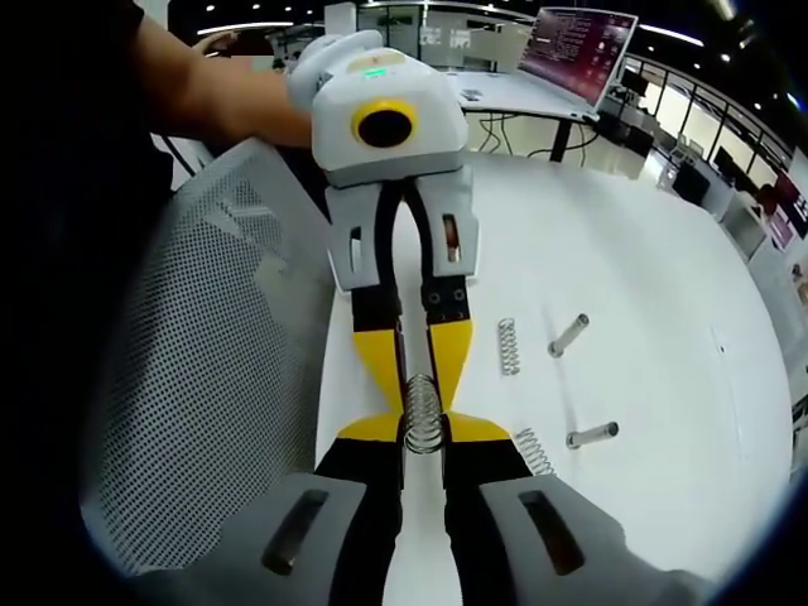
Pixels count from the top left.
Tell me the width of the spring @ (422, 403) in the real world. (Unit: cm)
Approximately 1.7 centimeters
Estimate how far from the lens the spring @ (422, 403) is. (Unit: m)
Approximately 0.122 meters
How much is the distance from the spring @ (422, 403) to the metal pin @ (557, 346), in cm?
Approximately 16.1 centimeters
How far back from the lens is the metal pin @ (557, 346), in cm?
Approximately 21.8 centimeters
